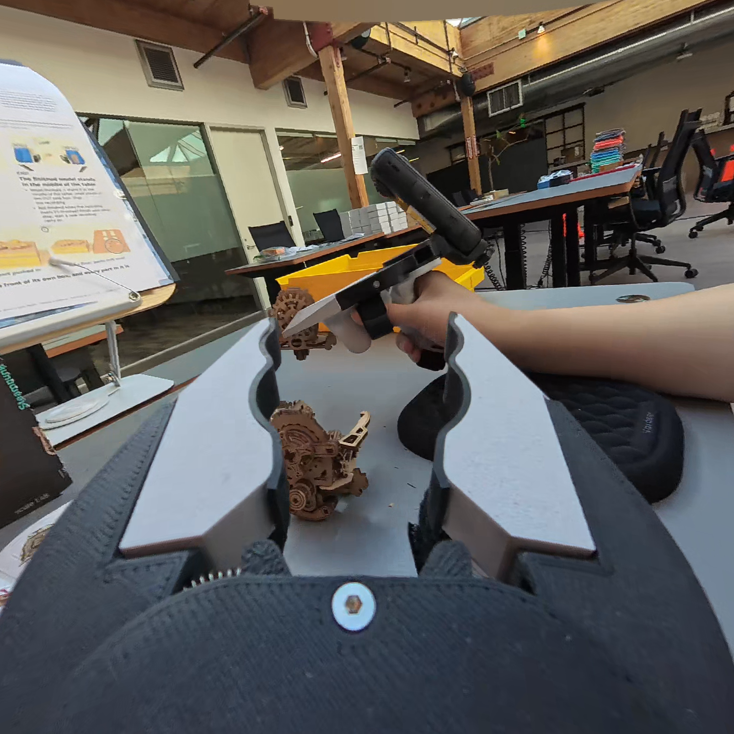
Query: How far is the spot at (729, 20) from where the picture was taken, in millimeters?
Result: 4712 mm
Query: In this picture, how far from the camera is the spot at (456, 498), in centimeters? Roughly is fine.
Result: 7 cm
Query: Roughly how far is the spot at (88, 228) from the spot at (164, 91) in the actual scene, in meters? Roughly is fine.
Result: 4.89 m
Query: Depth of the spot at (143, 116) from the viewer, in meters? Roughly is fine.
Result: 3.78 m
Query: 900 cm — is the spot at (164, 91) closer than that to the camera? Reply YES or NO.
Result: YES
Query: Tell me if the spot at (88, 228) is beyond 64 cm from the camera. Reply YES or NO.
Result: NO
